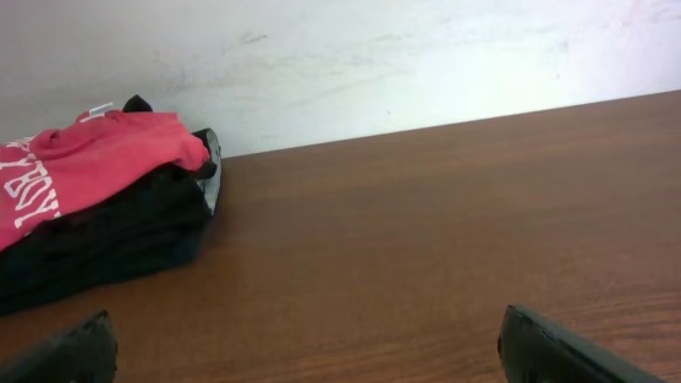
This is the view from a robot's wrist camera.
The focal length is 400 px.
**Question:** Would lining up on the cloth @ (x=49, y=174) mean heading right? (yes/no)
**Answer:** No

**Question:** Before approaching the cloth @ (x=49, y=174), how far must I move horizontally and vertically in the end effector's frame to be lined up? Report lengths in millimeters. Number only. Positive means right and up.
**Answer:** [-251, -83]

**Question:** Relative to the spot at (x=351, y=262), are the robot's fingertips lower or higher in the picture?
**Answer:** Lower

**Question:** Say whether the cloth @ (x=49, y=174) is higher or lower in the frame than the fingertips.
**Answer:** Higher

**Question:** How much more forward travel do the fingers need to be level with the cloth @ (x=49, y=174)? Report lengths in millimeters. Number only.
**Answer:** 274

